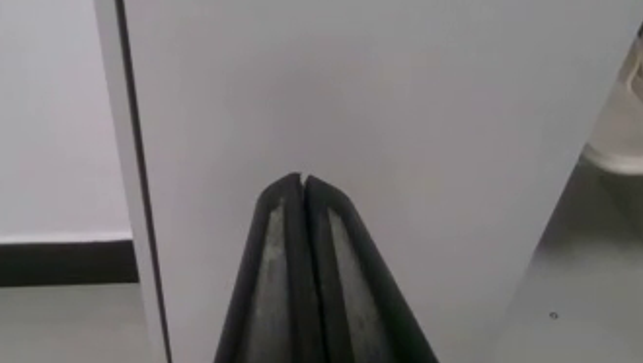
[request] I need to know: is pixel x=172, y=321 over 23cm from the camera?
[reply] yes
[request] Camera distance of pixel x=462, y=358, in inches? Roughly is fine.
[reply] Around 21in.
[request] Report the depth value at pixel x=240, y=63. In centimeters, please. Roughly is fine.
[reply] The depth is 32cm.
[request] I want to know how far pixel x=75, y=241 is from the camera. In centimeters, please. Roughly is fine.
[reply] Its depth is about 79cm.
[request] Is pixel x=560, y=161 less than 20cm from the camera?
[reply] no
